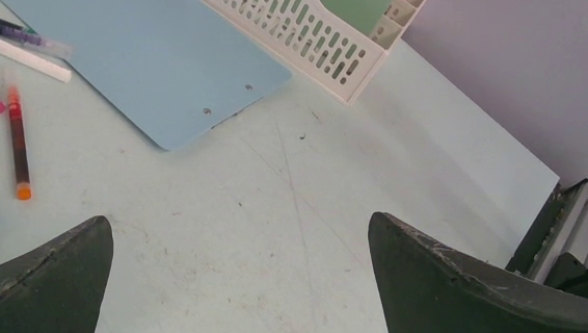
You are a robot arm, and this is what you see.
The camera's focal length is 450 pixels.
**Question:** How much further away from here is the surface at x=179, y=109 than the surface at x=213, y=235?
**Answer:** Roughly 0.061 m.

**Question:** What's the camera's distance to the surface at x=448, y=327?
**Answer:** Roughly 0.095 m.

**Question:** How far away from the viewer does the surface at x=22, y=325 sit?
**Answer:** Roughly 0.083 m.

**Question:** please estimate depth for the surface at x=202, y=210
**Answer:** Roughly 0.383 m.

